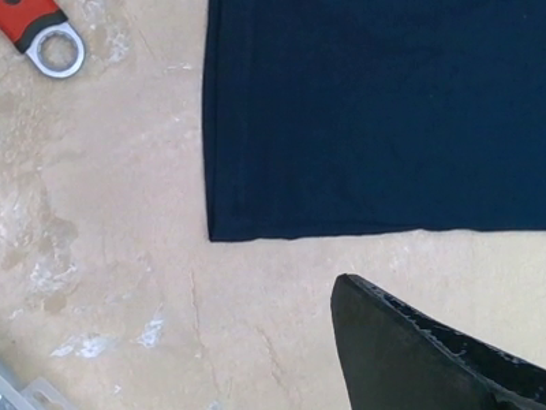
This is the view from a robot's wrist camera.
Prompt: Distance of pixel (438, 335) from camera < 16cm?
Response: Yes.

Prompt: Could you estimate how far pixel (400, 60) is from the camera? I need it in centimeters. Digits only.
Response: 39.4

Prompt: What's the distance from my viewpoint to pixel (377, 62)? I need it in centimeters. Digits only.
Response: 38.9

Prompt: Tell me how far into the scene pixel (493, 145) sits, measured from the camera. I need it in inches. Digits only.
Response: 16.7

